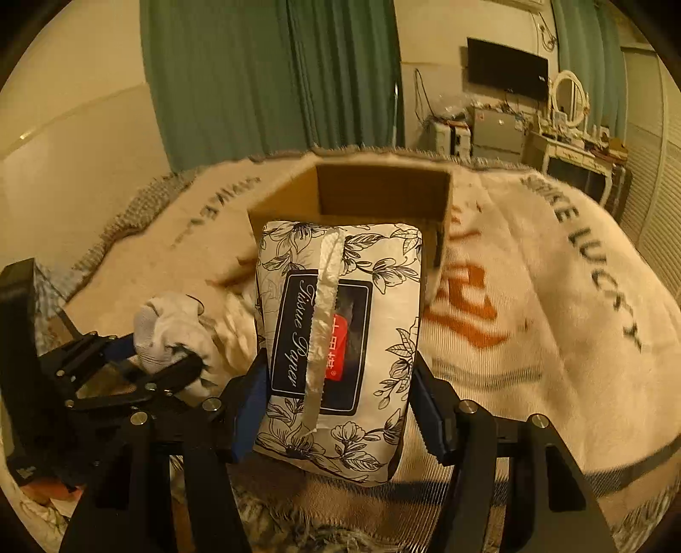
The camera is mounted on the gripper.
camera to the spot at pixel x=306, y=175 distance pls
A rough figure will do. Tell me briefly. From where the picture was taken, the spot at pixel x=306, y=175 is about 0.38 m away.
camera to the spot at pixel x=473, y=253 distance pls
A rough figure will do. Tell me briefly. From where the picture was taken, the spot at pixel x=473, y=253 is about 0.34 m away.
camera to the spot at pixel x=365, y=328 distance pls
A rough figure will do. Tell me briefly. From where the picture was taken, the spot at pixel x=365, y=328 is about 0.10 m away.
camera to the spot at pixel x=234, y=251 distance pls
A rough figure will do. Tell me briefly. From where the picture was taken, the spot at pixel x=234, y=251 is about 0.43 m away.
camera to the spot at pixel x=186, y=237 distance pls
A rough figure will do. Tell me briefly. From where the picture was taken, the spot at pixel x=186, y=237 is about 0.44 m away.
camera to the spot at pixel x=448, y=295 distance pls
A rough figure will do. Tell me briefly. From where the picture was taken, the spot at pixel x=448, y=295 is about 0.30 m away.
